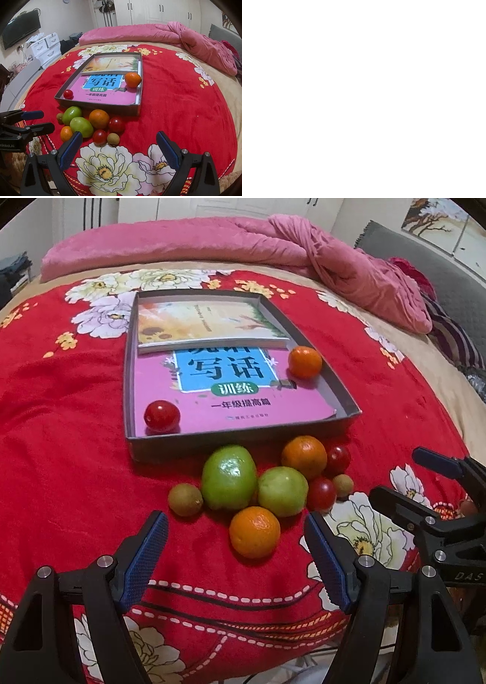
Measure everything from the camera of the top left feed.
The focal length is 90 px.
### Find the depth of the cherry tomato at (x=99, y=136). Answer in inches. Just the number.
6

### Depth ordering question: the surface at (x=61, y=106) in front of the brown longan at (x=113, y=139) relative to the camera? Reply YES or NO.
NO

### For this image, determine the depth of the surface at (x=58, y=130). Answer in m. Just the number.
0.19

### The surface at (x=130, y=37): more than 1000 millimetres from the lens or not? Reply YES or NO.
NO

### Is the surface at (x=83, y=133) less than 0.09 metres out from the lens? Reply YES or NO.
NO

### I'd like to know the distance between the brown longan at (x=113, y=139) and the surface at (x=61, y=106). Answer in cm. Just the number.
18

